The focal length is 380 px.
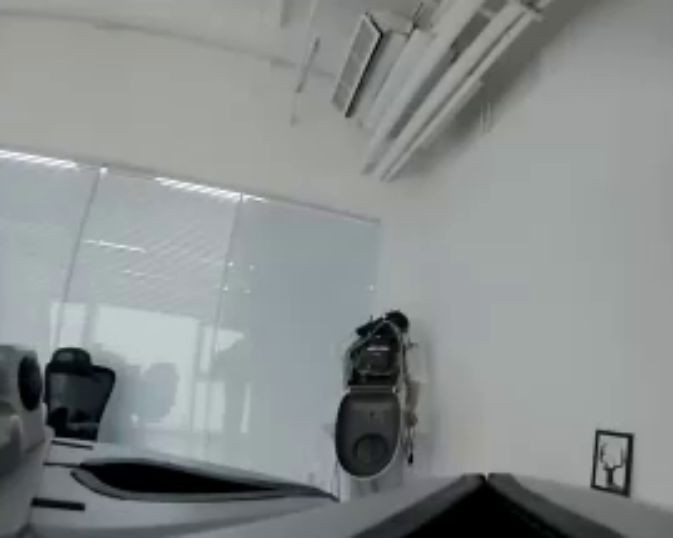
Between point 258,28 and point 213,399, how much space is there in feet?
8.44

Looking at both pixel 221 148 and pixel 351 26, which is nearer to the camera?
pixel 351 26

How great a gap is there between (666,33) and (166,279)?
3.05 metres

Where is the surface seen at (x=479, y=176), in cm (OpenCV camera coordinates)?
(81.7, -57.2, 213.1)

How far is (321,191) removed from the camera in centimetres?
301.2

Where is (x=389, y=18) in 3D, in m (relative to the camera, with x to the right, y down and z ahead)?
(0.192, -1.371, 1.919)

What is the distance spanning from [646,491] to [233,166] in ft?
10.02

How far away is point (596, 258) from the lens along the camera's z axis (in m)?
1.10

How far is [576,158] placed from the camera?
1.29m

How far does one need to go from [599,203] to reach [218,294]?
7.926ft

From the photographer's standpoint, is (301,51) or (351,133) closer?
(301,51)

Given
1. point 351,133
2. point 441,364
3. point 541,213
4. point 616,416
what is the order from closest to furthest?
point 616,416
point 541,213
point 441,364
point 351,133

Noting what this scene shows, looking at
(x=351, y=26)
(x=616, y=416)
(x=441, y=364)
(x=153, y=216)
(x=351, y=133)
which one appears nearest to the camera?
(x=616, y=416)

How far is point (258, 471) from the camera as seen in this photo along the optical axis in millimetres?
2530

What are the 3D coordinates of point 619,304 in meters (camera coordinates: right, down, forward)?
(0.883, 0.107, 0.967)

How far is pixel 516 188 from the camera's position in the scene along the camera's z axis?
1703 millimetres

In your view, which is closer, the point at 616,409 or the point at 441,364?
the point at 616,409

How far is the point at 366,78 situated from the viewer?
90.56 inches

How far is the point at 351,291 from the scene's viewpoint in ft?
9.59

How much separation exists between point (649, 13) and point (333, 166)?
239.6cm

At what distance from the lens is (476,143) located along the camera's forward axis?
2240 mm

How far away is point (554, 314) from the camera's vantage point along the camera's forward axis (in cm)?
127.5

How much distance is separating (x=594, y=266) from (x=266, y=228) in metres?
2.29
